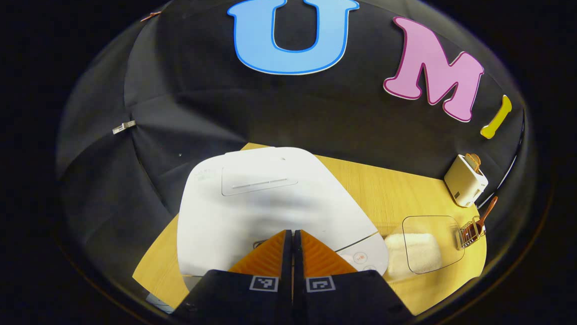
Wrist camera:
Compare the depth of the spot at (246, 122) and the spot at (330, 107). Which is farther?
the spot at (246, 122)
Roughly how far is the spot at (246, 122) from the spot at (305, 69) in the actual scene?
about 28.1 centimeters
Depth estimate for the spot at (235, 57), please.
about 32.9 centimeters
